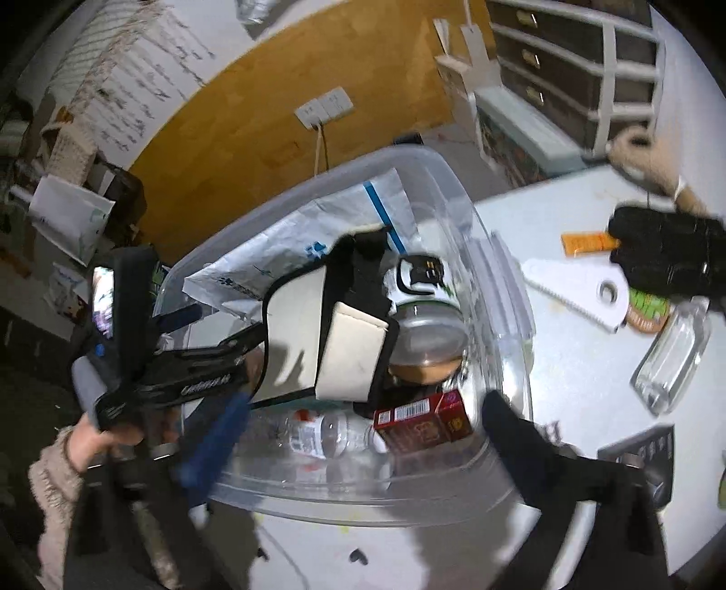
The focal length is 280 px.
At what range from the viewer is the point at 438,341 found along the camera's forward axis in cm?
25.0

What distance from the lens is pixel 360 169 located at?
0.222 metres

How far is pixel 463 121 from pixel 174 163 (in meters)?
1.002

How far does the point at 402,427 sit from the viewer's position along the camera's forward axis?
0.255 meters

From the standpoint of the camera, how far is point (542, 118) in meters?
0.396

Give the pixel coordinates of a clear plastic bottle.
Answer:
(327, 430)

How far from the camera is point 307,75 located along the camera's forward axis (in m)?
0.593

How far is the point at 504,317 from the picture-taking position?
13.1 cm

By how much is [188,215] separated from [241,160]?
1.179ft

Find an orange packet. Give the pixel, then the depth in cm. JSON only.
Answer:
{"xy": [585, 242], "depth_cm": 29.2}

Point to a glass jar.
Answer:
(426, 336)

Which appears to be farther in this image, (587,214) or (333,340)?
(587,214)

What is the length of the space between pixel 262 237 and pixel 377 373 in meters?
0.186

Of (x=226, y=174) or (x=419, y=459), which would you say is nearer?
(x=419, y=459)

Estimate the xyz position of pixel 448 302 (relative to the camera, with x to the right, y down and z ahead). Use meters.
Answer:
(0.072, -0.009, 0.236)

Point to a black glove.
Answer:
[667, 258]

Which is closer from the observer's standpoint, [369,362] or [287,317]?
[369,362]

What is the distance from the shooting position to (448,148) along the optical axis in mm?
741

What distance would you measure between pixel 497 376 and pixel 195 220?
1251mm

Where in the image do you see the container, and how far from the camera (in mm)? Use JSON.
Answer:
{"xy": [453, 181], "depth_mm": 174}

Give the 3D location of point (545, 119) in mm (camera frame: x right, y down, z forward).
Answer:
(375, -403, 389)

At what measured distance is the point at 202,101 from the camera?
573 mm

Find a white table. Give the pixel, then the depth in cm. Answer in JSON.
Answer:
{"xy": [566, 363], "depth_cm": 27.2}
